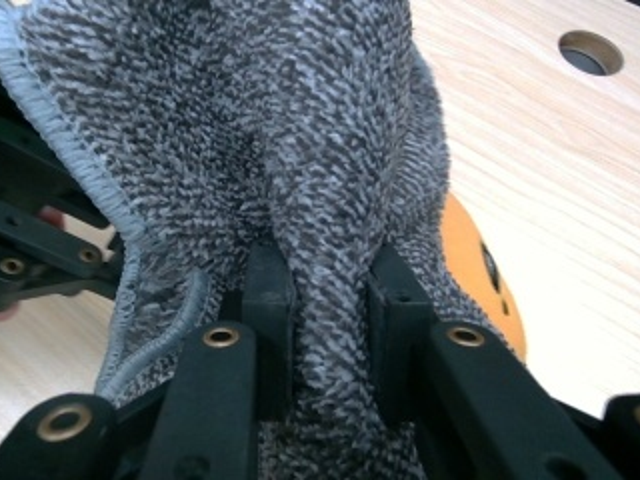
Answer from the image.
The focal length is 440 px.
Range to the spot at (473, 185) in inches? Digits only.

11.1

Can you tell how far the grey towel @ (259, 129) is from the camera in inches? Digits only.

3.4

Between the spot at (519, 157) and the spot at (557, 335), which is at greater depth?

spot at (519, 157)

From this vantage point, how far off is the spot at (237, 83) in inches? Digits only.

3.4

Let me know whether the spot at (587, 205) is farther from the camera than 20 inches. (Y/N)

N

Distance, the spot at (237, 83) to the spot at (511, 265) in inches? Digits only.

8.6

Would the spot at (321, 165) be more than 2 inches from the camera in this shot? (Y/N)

Y

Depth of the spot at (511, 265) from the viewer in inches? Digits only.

10.2

